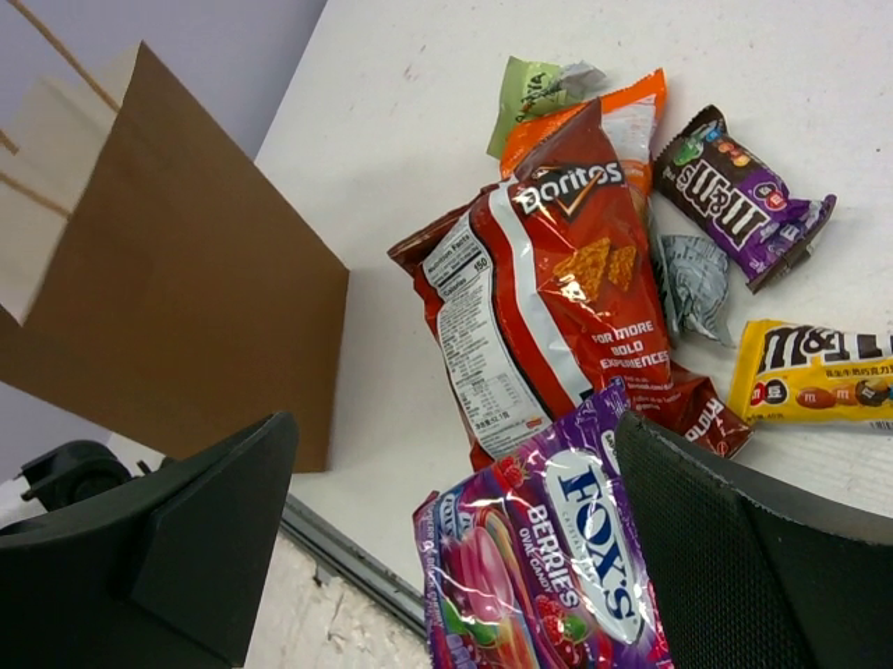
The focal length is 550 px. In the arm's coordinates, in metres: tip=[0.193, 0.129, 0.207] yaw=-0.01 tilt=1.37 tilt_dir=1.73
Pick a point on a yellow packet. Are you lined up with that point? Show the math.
Yellow packet: at (798, 372)
Going straight down, the gripper lands at: (693, 500)
Gap right in the picture ~ 0.066 m
Gap up in the picture ~ 0.048 m
Picture right, in the arm's axes = (cos(yaw), sin(yaw)) = (cos(-0.01), sin(-0.01)) = (1.000, -0.010)
Picture up, in the arm's axes = (-sin(yaw), cos(yaw)) = (0.010, 1.000)
Move = gap right * picture right + gap up * picture up = 0.066 * (1.000, -0.010) + 0.048 * (0.010, 1.000) = (0.066, 0.047) m
Target = tip + move = (0.193, 0.129) + (0.066, 0.047) = (0.259, 0.176) m
Length of the move = sqrt(0.066**2 + 0.047**2) = 0.081 m
Lined up (within 0.02 m)? 0.081 >= 0.02, so no
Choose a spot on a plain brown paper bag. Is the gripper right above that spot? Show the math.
Plain brown paper bag: at (175, 317)
Going straight down, the gripper lands at: (693, 500)
Gap right in the picture ~ -0.246 m
Gap up in the picture ~ 0.117 m
Picture right, in the arm's axes = (cos(yaw), sin(yaw)) = (cos(-0.01), sin(-0.01)) = (1.000, -0.010)
Picture up, in the arm's axes = (-sin(yaw), cos(yaw)) = (0.010, 1.000)
Move = gap right * picture right + gap up * picture up = -0.246 * (1.000, -0.010) + 0.117 * (0.010, 1.000) = (-0.245, 0.119) m
Target = tip + move = (0.193, 0.129) + (-0.245, 0.119) = (-0.052, 0.248) m
Length of the move = sqrt((-0.245)**2 + 0.119**2) = 0.272 m
Lined up (within 0.02 m)? 0.272 >= 0.02, so no
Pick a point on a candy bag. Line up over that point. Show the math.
Candy bag: at (537, 581)
Going straight down, the gripper lands at: (693, 500)
Gap right in the picture ~ -0.079 m
Gap up in the picture ~ -0.039 m
Picture right, in the arm's axes = (cos(yaw), sin(yaw)) = (cos(-0.01), sin(-0.01)) = (1.000, -0.010)
Picture up, in the arm's axes = (-sin(yaw), cos(yaw)) = (0.010, 1.000)
Move = gap right * picture right + gap up * picture up = -0.079 * (1.000, -0.010) + (-0.039) * (0.010, 1.000) = (-0.079, -0.038) m
Target = tip + move = (0.193, 0.129) + (-0.079, -0.038) = (0.114, 0.091) m
Length of the move = sqrt((-0.079)**2 + (-0.038)**2) = 0.088 m
Already lined up (within 0.02 m)? 0.088 >= 0.02, so no
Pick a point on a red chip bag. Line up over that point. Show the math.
Red chip bag: at (535, 279)
Going straight down, the gripper lands at: (693, 500)
Gap right in the picture ~ -0.041 m
Gap up in the picture ~ 0.115 m
Picture right, in the arm's axes = (cos(yaw), sin(yaw)) = (cos(-0.01), sin(-0.01)) = (1.000, -0.010)
Picture up, in the arm's axes = (-sin(yaw), cos(yaw)) = (0.010, 1.000)
Move = gap right * picture right + gap up * picture up = -0.041 * (1.000, -0.010) + 0.115 * (0.010, 1.000) = (-0.040, 0.115) m
Target = tip + move = (0.193, 0.129) + (-0.040, 0.115) = (0.153, 0.244) m
Length of the move = sqrt((-0.040)**2 + 0.115**2) = 0.122 m
Already lined up (within 0.02 m)? 0.122 >= 0.02, so no
